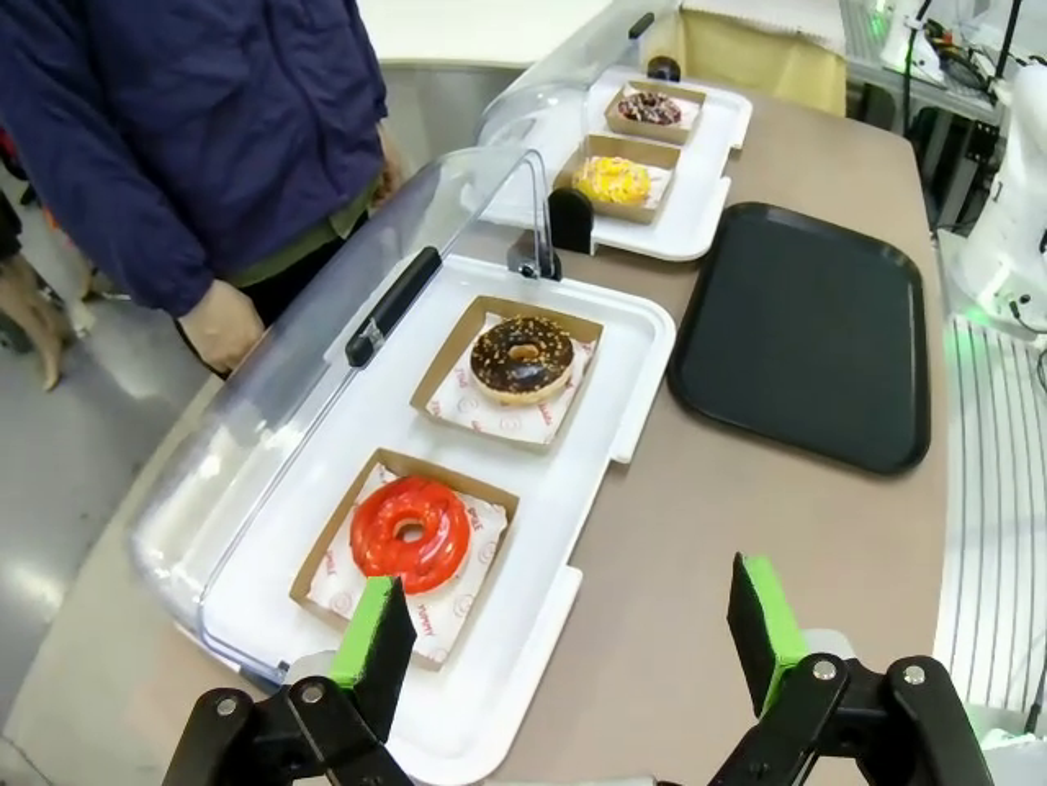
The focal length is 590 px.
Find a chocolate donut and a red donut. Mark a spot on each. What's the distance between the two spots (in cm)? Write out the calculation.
Chocolate donut: pixel (521, 361), depth ~ 53.2 cm
Red donut: pixel (404, 503), depth ~ 44.0 cm
Gap across the image ~ 14.6 cm
Depth gap = 53.2 - 44.0 = 9.2 cm
Total distance = sqrt(gap across the image**2 + depth gap**2) = sqrt(14.6**2 + 9.2**2) = 17.3 cm
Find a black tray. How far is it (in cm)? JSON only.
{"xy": [802, 351], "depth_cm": 55.0}
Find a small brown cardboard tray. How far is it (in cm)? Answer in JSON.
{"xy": [638, 151], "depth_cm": 73.2}
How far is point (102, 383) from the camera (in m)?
1.882
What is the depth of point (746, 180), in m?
0.730
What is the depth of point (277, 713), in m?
0.091
